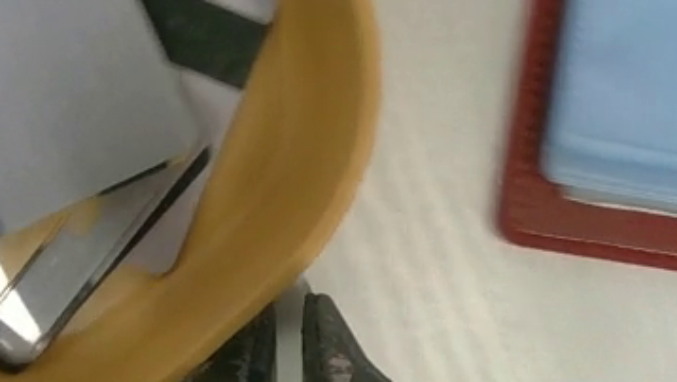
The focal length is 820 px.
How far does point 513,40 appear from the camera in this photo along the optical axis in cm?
15.6

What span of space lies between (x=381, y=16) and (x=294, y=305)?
0.182 feet

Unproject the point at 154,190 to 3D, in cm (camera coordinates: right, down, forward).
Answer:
(-3.1, 0.0, 13.5)

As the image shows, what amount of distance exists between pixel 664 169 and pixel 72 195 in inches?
4.12

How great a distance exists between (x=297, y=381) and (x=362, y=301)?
19mm

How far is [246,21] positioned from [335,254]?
0.148ft

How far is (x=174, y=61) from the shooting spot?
13.5 cm

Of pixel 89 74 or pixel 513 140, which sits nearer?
pixel 89 74

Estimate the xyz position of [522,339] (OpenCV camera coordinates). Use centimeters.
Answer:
(3.5, 2.9, 15.9)

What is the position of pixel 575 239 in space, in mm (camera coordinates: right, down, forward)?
(45, 9, 156)

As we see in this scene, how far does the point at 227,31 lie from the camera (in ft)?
0.452

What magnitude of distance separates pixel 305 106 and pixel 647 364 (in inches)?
3.40

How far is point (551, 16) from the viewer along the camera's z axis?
15.4cm

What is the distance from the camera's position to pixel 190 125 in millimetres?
134

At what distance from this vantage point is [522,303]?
0.159 metres

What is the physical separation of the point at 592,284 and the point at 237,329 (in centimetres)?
7.5

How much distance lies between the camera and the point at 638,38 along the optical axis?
15.1cm

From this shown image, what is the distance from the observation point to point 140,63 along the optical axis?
131 millimetres

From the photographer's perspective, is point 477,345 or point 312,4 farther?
point 477,345

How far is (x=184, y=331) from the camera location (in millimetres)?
128
